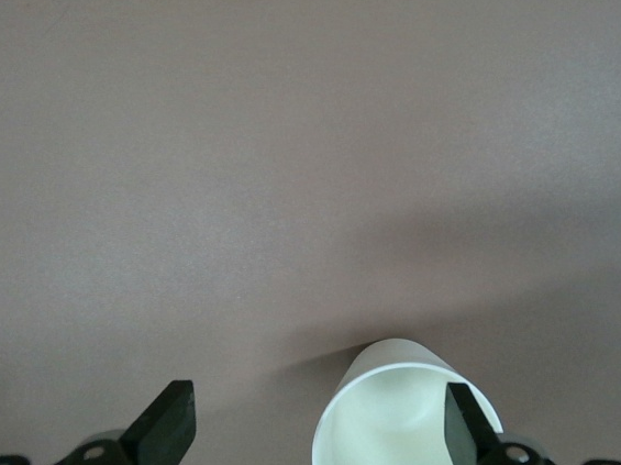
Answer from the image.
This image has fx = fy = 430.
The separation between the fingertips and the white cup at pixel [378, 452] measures 3.5 in.
